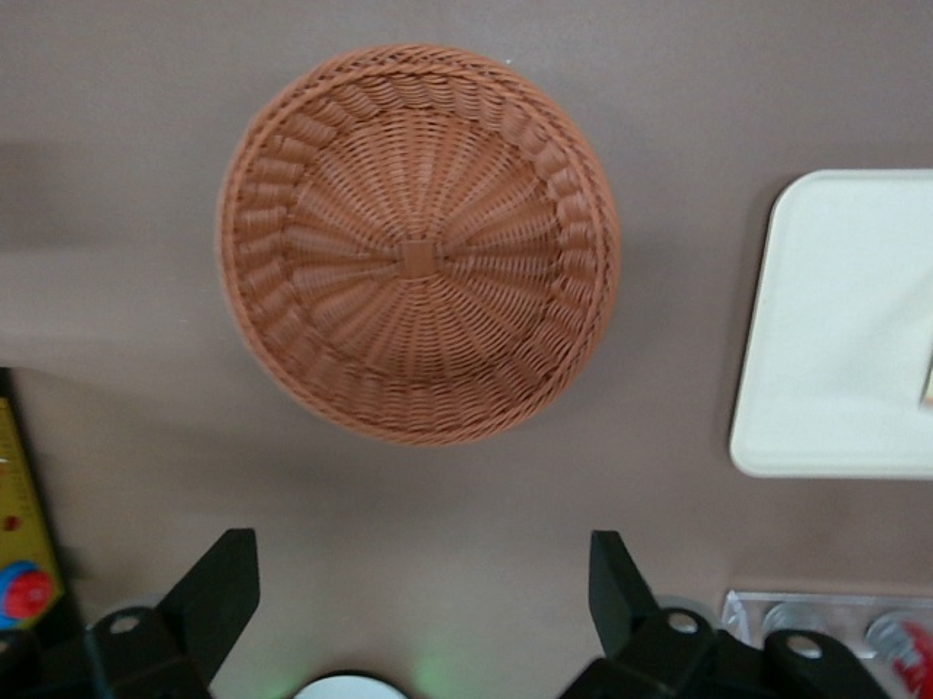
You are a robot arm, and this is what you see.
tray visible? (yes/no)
Yes.
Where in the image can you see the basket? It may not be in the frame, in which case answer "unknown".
[420, 241]
